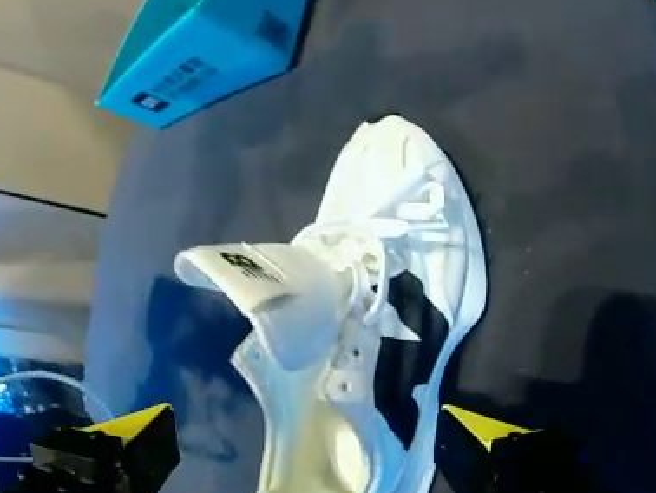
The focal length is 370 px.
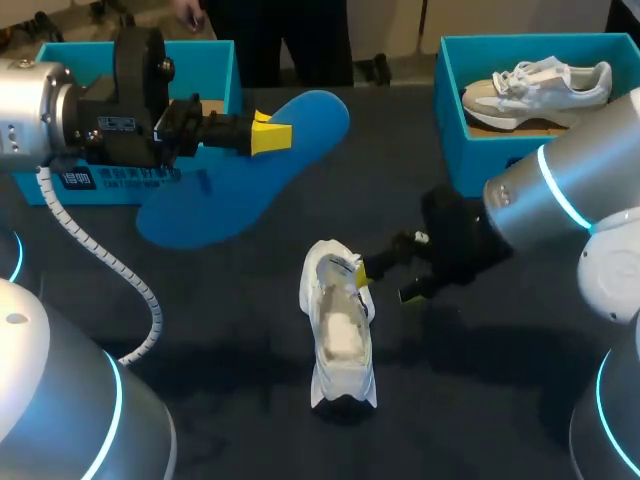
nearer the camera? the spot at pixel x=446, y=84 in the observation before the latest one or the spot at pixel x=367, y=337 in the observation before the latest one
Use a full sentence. Between the spot at pixel x=446, y=84 in the observation before the latest one and the spot at pixel x=367, y=337 in the observation before the latest one, the one that comes first in depth is the spot at pixel x=367, y=337 in the observation before the latest one.
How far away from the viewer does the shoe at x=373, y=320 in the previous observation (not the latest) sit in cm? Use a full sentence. In camera coordinates, the shoe at x=373, y=320 in the previous observation (not the latest) has a depth of 17.0cm.
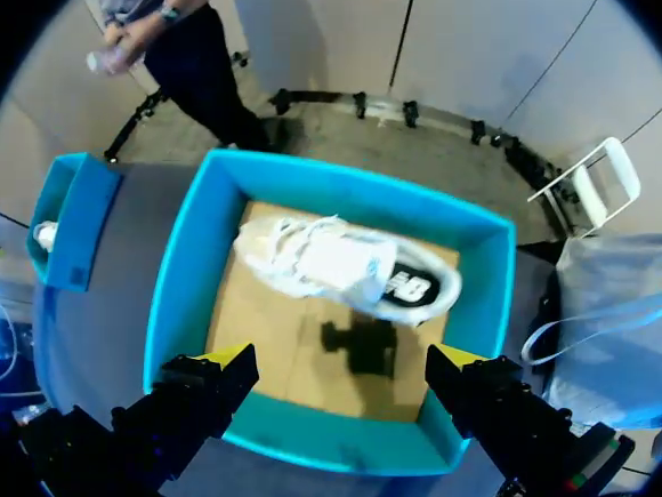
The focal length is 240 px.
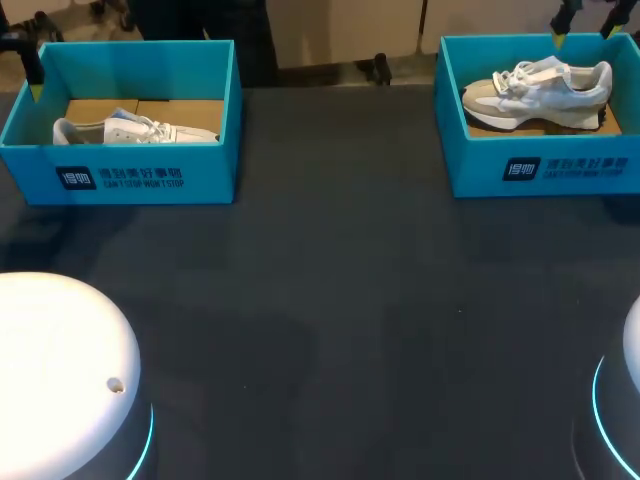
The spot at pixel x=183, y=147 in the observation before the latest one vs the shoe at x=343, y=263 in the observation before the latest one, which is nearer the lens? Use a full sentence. Depth-wise, of the spot at pixel x=183, y=147 in the observation before the latest one and the shoe at x=343, y=263 in the observation before the latest one, the nearer is the shoe at x=343, y=263 in the observation before the latest one.
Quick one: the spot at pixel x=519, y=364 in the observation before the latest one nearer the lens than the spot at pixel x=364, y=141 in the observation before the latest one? Yes
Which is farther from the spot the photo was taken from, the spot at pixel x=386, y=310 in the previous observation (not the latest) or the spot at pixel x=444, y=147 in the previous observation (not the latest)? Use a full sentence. Between the spot at pixel x=444, y=147 in the previous observation (not the latest) and the spot at pixel x=386, y=310 in the previous observation (not the latest), the one that lies farther from the camera is the spot at pixel x=444, y=147 in the previous observation (not the latest).
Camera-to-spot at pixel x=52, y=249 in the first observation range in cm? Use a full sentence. The camera's distance to the spot at pixel x=52, y=249 in the first observation comes out to 140.6cm.
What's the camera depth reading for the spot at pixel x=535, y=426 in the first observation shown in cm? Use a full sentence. From the lens, the spot at pixel x=535, y=426 in the first observation shown is about 18.1cm away.
